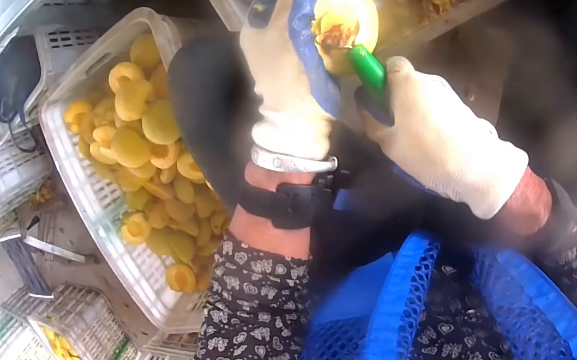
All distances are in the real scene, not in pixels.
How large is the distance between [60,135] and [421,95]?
655 millimetres

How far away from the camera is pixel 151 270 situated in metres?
0.686

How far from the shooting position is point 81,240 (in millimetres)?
986

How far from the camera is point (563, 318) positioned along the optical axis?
120 mm

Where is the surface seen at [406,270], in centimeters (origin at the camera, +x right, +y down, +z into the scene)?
(7.4, 6.0, 20.1)

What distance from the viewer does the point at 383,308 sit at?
17.5 centimetres

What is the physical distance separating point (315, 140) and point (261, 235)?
81 millimetres

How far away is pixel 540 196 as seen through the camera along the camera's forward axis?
0.178 m

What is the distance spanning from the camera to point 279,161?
8.84 inches

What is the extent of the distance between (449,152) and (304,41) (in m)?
0.116

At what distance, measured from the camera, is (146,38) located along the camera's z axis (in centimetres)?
43.5

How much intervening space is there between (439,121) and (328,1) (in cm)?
11.4

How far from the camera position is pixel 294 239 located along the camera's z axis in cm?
26.6

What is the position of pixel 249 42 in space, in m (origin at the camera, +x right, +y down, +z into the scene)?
(-0.030, -0.096, 0.222)

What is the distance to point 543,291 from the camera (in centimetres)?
14.4

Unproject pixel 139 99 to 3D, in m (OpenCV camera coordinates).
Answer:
(-0.215, -0.107, 0.431)

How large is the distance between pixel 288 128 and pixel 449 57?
489 mm

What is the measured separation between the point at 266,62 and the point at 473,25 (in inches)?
19.80
